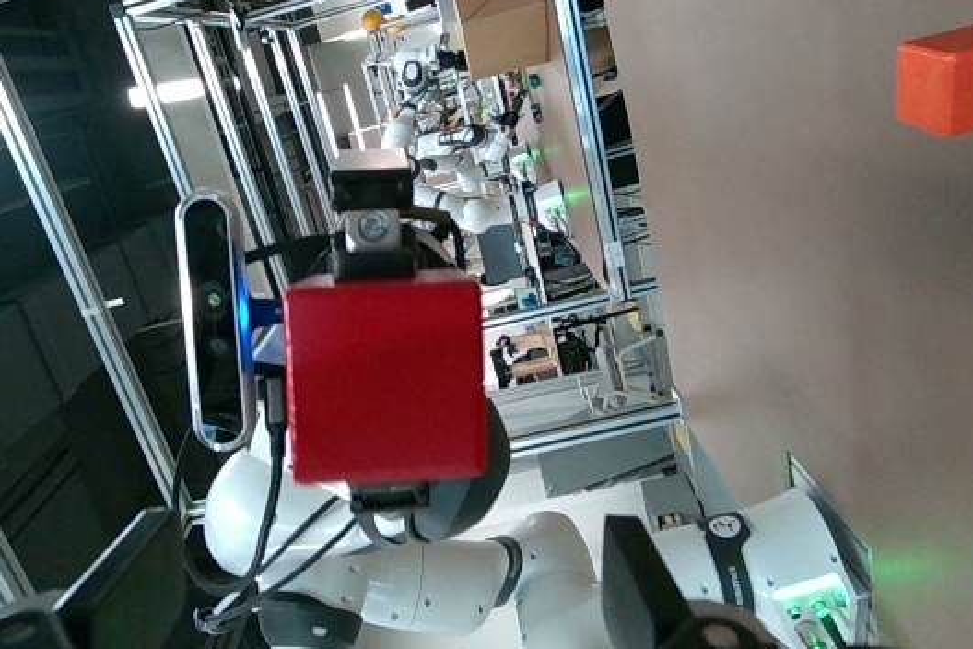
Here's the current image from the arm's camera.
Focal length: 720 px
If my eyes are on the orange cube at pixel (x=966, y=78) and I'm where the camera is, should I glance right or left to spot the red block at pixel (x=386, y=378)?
left
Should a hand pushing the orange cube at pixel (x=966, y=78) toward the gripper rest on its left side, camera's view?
no
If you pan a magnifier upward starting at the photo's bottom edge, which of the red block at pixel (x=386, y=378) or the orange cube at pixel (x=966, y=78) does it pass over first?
the red block
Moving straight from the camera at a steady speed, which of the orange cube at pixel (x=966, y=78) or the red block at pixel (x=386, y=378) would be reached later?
the orange cube
